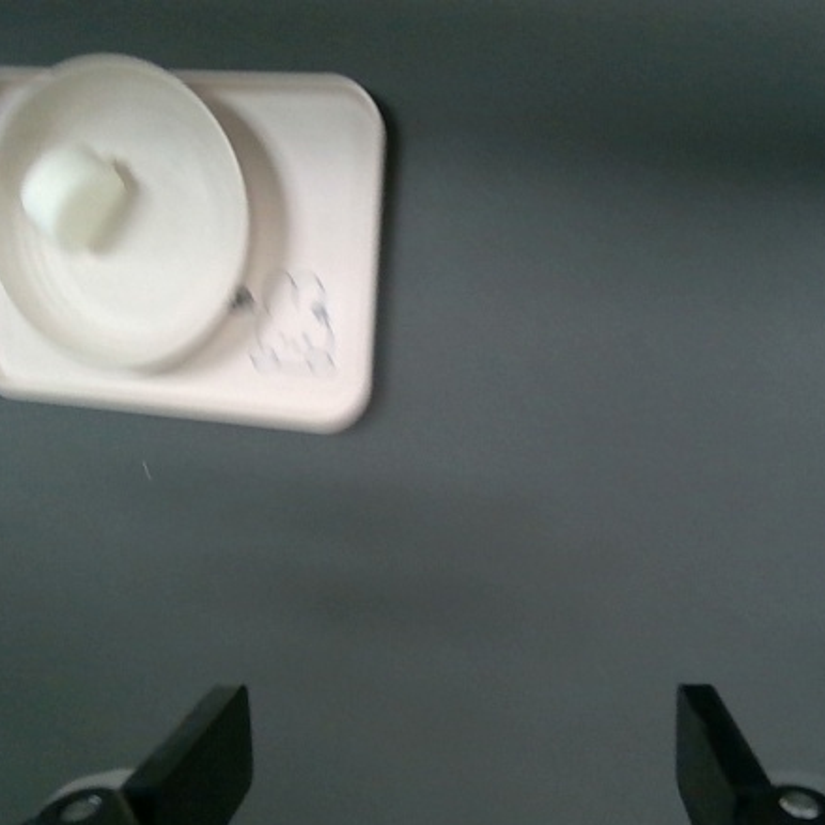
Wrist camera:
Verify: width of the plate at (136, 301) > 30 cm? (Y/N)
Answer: N
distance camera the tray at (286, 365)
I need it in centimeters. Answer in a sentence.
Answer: The depth of the tray at (286, 365) is 49.3 cm.
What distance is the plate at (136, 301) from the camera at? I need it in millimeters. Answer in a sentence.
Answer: The plate at (136, 301) appears at a camera distance of 506 mm.
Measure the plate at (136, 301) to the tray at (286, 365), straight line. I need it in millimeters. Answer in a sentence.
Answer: In the real scene, the plate at (136, 301) and the tray at (286, 365) are separated by 120 mm, point to point.
